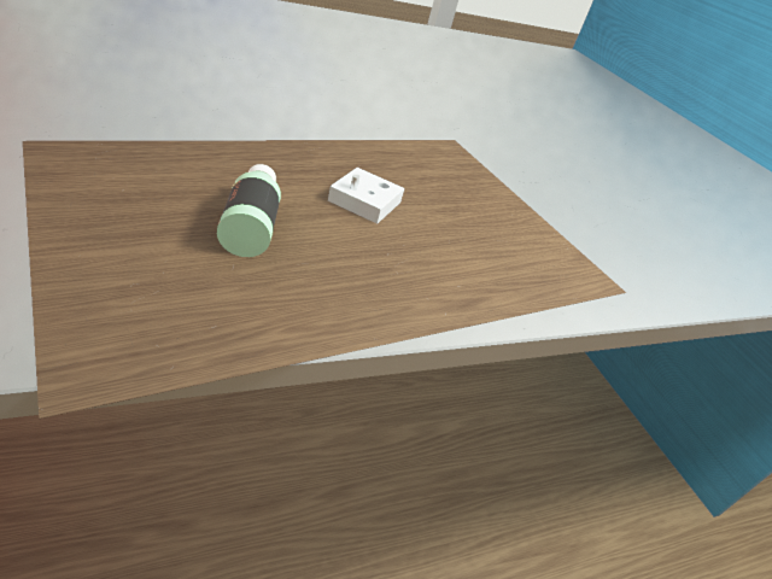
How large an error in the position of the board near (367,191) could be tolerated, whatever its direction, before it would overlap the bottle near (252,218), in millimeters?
63

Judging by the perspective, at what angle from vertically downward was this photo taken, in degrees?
52

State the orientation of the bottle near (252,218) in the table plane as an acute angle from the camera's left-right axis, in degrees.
88

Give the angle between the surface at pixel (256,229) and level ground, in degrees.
90

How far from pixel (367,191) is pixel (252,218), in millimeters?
177

